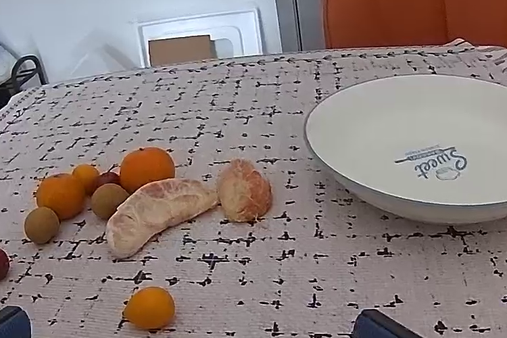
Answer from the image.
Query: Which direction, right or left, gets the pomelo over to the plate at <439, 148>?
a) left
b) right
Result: b
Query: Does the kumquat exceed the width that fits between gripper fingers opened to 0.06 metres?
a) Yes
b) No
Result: b
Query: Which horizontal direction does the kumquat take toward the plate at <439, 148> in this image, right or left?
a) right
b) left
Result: a
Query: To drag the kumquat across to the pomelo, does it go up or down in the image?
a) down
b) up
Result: b
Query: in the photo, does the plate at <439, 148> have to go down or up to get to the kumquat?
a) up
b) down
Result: b
